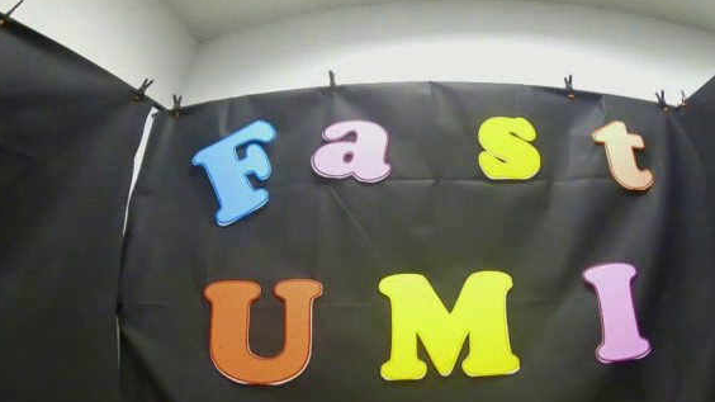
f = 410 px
Query: In this image, which is closer: the surface at (257, 236) or the surface at (526, 400)?
Result: The surface at (526, 400)
Query: What distance is the surface at (642, 217) from the camera at?
Result: ~101.6 cm
Query: Is the gap between the camera and the surface at (619, 312) smaller than 60 cm?
Result: No
